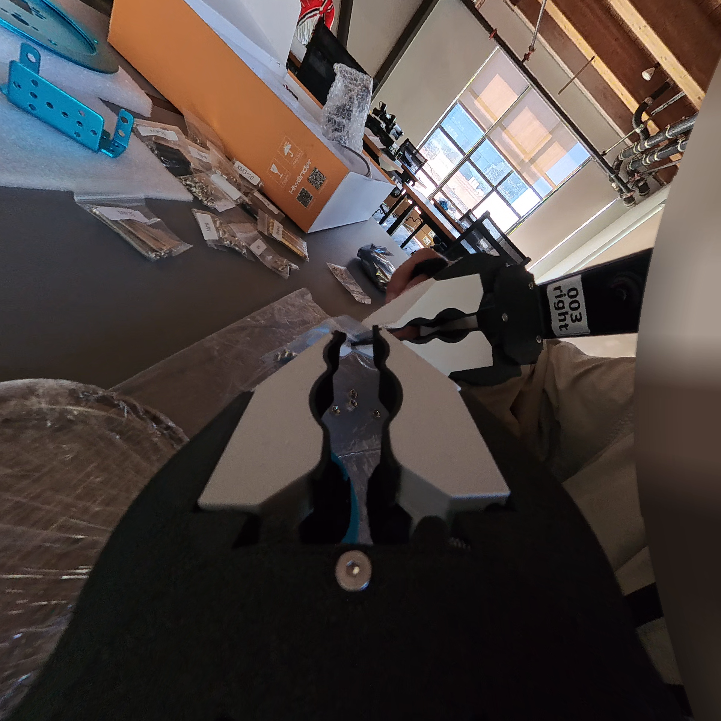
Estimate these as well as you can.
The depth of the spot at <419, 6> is 4.673m.
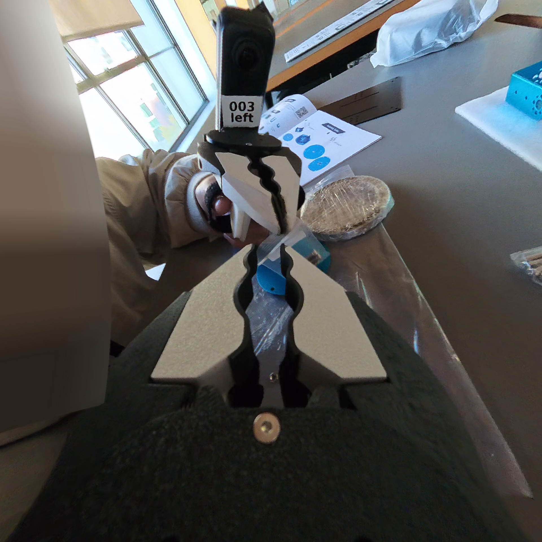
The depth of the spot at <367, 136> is 0.330m.
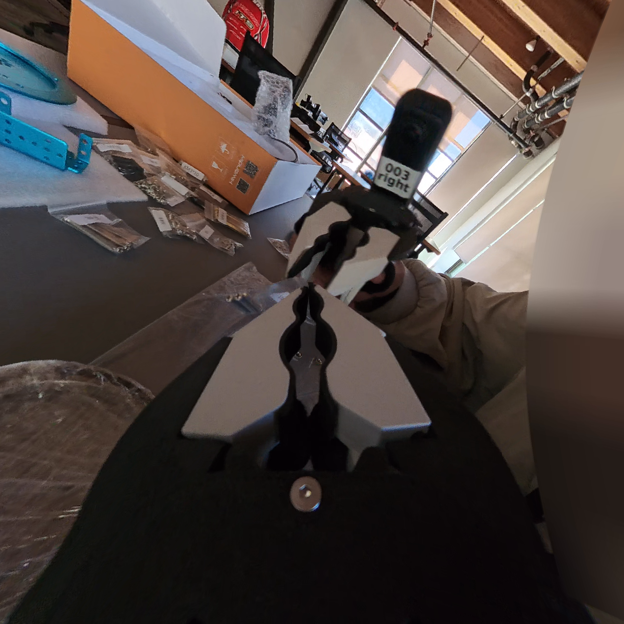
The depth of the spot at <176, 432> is 0.064m.
